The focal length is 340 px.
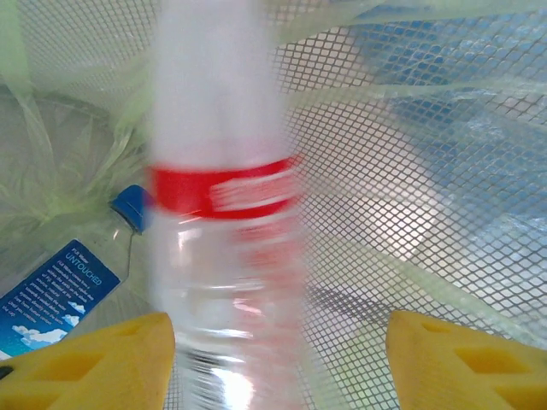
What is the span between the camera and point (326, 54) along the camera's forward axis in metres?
0.120

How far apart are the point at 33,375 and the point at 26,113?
0.212 metres

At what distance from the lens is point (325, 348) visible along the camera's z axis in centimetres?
17.2

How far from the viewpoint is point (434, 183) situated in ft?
0.438

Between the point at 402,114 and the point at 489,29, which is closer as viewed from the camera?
the point at 489,29

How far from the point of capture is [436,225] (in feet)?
0.449

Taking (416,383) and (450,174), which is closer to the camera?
(416,383)

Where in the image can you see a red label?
[223, 192]

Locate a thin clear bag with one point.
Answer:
(77, 111)

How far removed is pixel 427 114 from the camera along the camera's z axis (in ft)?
0.399

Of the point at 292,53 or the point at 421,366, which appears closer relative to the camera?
the point at 421,366

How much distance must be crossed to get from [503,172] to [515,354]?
7.0cm

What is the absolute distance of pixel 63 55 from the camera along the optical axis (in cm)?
16.4

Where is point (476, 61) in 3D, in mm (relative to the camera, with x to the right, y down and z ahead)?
(60, -42, 98)

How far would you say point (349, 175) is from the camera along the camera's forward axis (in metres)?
0.156

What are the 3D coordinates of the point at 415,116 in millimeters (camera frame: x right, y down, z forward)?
(53, -33, 124)

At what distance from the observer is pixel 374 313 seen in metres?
0.158
